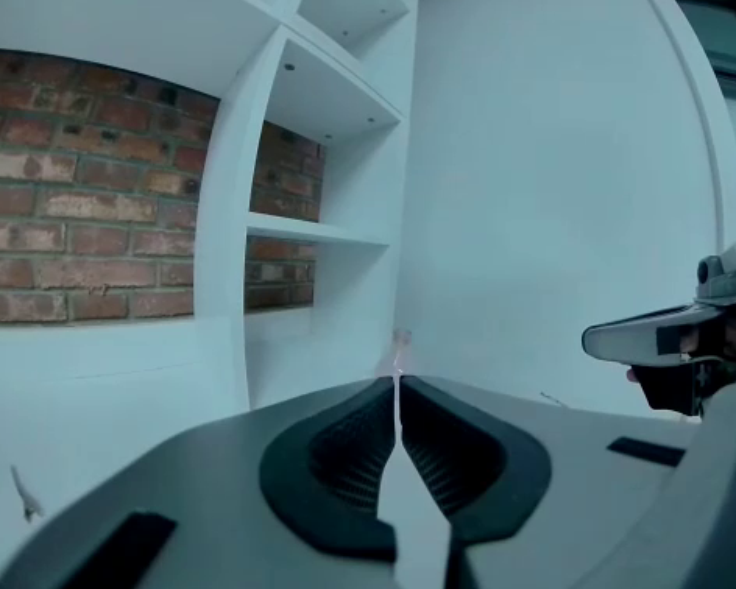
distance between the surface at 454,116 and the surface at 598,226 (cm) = 53.7
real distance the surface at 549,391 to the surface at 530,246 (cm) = 39.4
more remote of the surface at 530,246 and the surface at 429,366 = surface at 429,366
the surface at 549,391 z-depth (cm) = 50.9
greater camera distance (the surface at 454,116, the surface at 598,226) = surface at 454,116
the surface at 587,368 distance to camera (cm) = 44.7
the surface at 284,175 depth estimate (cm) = 52.6
